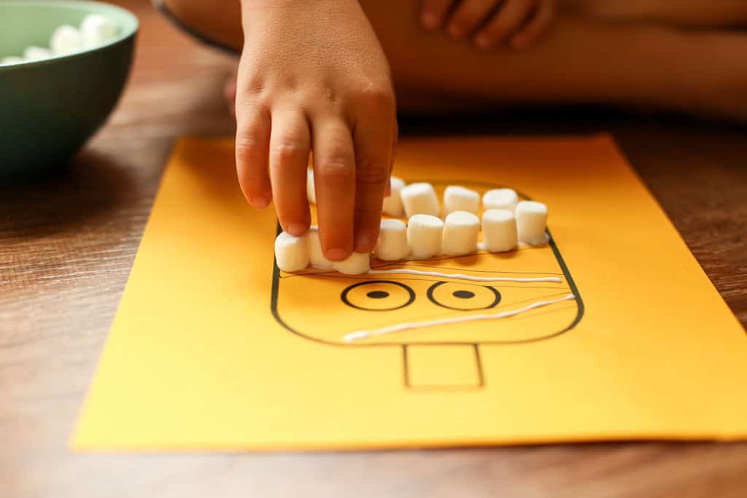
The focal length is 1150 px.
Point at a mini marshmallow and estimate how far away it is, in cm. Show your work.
Location: (461, 232)
Edges: (455, 255), (466, 211)
Size in the image = sqrt((466 - 455)**2 + (255 - 211)**2) = 45 px
True size ~ 1.7 cm
Depth = focal length * true size / size in the image = 1150 * 1.7 / 45 = 43.4 cm
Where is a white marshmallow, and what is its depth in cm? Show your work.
Location: (424, 235)
Edges: (424, 258), (425, 214)
Size in the image = sqrt((425 - 424)**2 + (258 - 214)**2) = 44 px
True size ~ 1.6 cm
Depth = focal length * true size / size in the image = 1150 * 1.6 / 44 = 41.8 cm
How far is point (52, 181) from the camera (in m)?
0.499
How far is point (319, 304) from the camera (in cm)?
39.2
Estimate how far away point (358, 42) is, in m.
0.416
